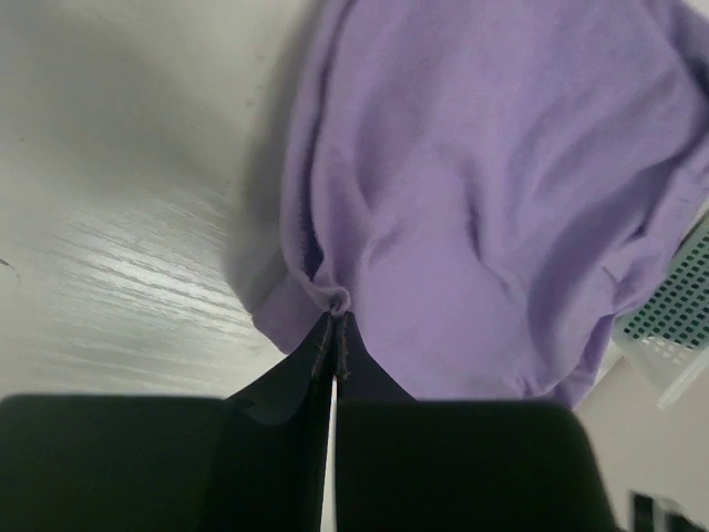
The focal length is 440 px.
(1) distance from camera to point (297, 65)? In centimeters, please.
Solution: 14.2 cm
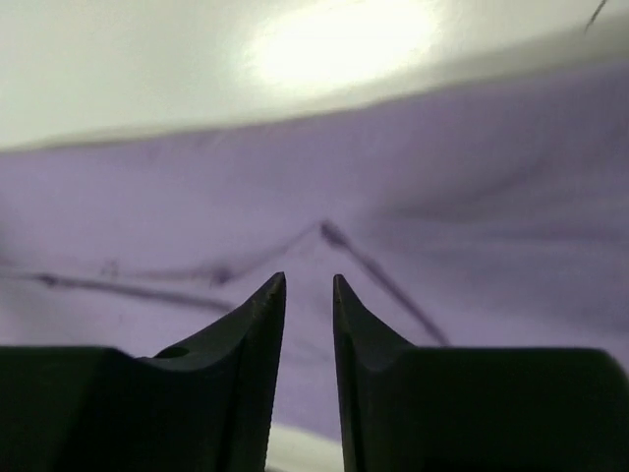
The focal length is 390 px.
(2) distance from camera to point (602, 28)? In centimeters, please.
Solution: 12.1 cm
